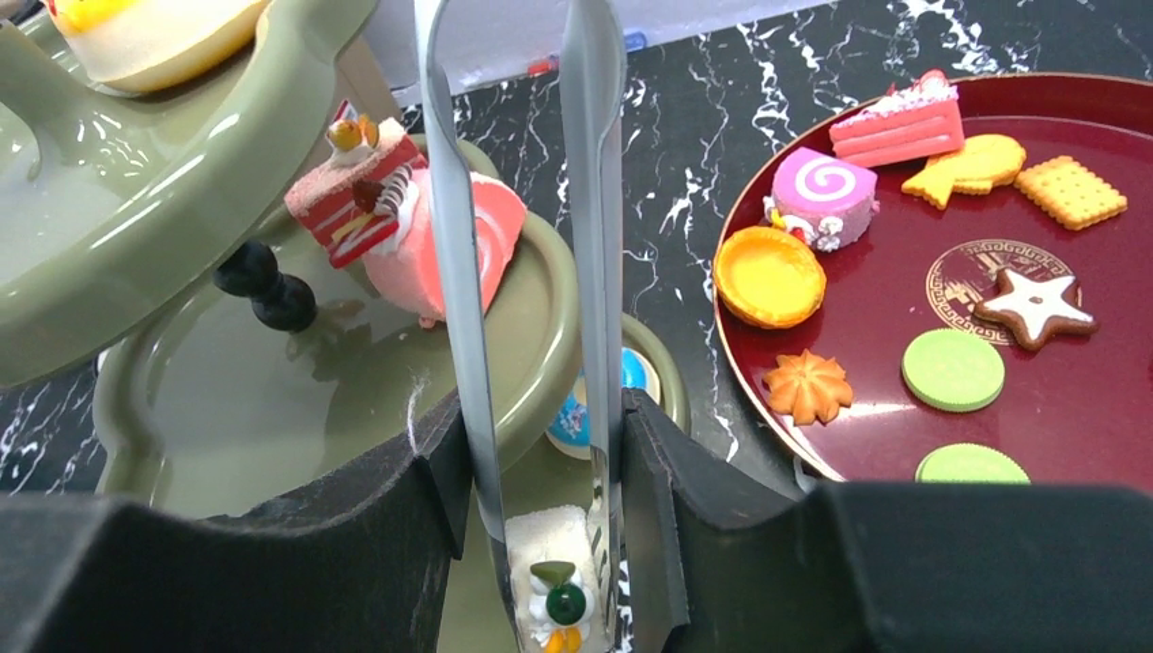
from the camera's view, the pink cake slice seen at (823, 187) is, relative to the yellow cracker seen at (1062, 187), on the left.
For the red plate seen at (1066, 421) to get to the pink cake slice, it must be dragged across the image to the left.
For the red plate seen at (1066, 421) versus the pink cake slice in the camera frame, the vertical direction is down.
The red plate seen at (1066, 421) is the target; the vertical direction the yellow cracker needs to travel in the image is down.
